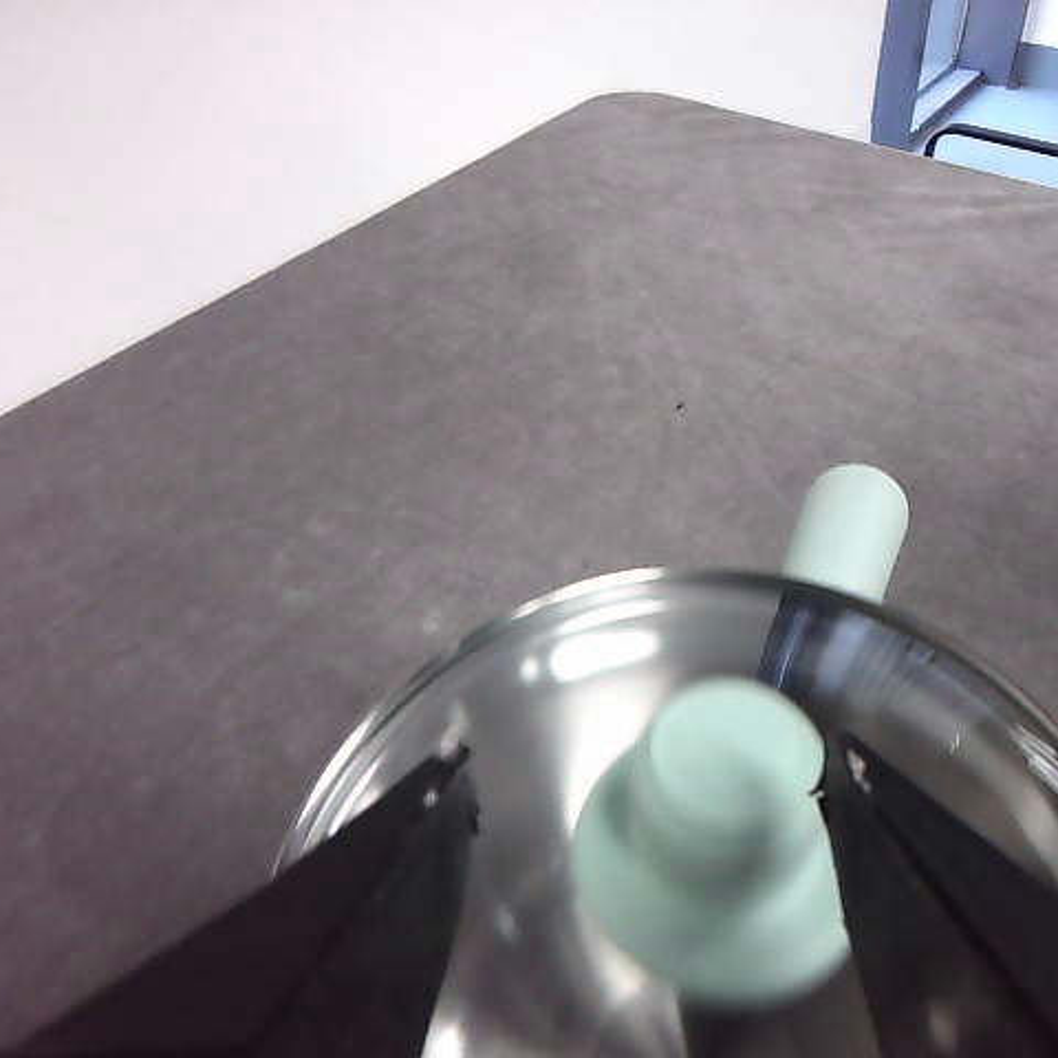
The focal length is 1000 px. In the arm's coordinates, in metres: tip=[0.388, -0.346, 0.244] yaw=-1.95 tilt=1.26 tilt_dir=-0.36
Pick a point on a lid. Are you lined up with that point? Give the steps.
Lid: pixel (549, 693)
Going straight down, the gripper lands at: (678, 982)
Error right in the image ≈ -0.027 m
Error up in the image ≈ 0.074 m
Image right, in the arm's axes = (cos(yaw), sin(yaw)) = (cos(-1.95), sin(-1.95)) = (-0.370, -0.929)
Image up, in the arm's axes = (-sin(yaw), cos(yaw)) = (0.929, -0.370)
Move = error right × image right + error up × image up = -0.027 × (-0.370, -0.929) + 0.074 × (0.929, -0.370) = (0.079, -0.002) m
Target = tip + move = (0.388, -0.346) + (0.079, -0.002) = (0.467, -0.348) m
Distance to move = √(0.079² + (-0.002)²) = 0.079 m
Lined up (within 0.02 m)? 0.079 ≥ 0.02, so no
